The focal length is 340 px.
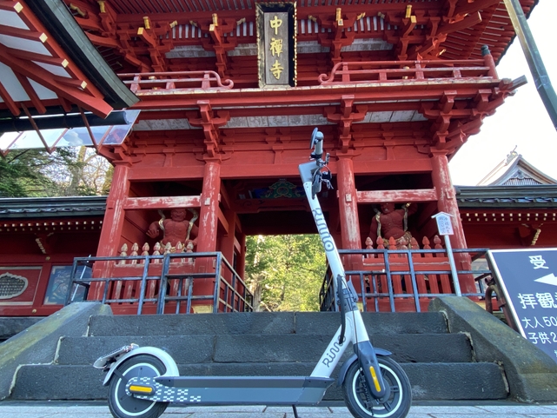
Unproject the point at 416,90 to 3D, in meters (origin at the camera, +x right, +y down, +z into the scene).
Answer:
(2.82, -2.40, 6.90)

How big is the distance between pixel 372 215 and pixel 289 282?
11.2m

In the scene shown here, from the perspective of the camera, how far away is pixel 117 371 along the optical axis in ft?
8.04

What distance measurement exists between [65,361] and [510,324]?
5387 mm

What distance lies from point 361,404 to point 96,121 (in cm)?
477

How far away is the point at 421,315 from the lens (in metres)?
4.36

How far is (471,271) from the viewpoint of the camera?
5.79 m

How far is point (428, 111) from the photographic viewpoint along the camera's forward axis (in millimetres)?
7134

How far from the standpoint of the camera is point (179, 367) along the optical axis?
3645mm

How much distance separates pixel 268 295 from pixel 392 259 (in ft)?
48.0

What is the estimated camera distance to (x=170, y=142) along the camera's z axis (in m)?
7.98

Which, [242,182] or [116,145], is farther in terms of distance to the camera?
[242,182]

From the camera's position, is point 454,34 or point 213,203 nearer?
point 213,203

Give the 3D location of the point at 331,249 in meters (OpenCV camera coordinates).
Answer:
(0.45, 0.35, 2.87)

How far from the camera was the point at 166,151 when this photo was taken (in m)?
7.93

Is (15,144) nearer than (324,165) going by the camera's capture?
No

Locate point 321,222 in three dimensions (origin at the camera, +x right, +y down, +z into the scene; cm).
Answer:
(39, 12, 302)

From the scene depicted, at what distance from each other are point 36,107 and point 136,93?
2919mm

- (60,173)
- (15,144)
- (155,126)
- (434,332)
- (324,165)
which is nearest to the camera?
(324,165)

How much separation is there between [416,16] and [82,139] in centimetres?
798

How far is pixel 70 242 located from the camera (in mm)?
9239

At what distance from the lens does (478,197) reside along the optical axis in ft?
27.2

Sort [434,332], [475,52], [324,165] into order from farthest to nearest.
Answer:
[475,52]
[434,332]
[324,165]
